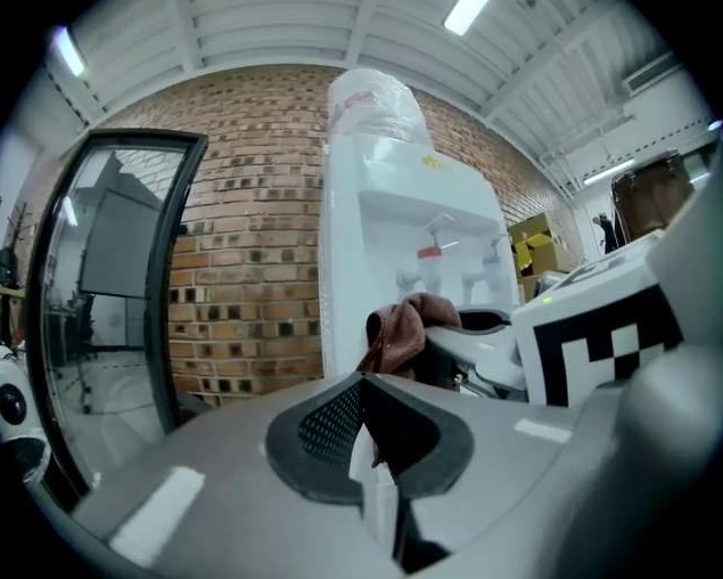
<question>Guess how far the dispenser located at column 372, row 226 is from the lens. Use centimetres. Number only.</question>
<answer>19.3</answer>
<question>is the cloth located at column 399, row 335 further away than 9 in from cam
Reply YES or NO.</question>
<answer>NO</answer>
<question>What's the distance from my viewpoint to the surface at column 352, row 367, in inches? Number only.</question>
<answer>5.5</answer>
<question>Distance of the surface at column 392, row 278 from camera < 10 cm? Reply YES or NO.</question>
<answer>NO</answer>
